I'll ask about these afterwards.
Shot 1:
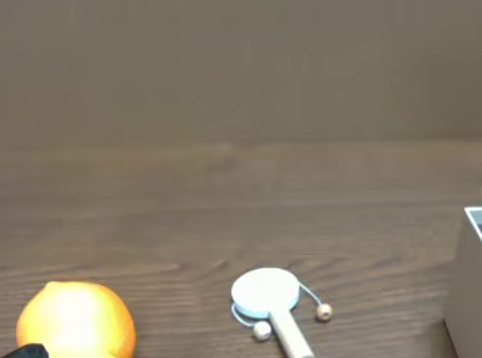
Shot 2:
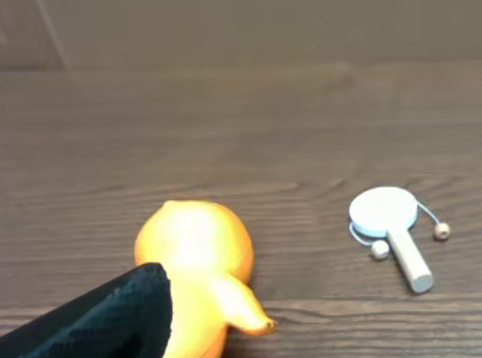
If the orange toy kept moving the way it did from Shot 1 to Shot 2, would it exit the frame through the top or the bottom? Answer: The top.
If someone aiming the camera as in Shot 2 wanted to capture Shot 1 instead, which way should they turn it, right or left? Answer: Right.
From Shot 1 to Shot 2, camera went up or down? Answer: Down.
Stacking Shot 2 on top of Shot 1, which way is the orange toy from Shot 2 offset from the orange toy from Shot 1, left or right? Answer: Right.
